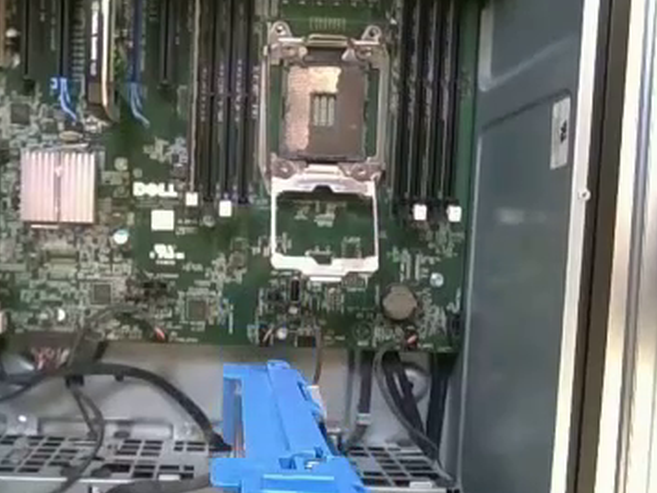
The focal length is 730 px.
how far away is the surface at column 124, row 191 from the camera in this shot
44.0 centimetres

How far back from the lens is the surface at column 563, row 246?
33.9 centimetres

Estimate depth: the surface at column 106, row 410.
45.0 centimetres

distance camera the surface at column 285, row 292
45.5 centimetres

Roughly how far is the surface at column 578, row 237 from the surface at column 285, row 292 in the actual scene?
18.6 centimetres

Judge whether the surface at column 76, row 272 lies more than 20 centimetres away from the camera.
yes

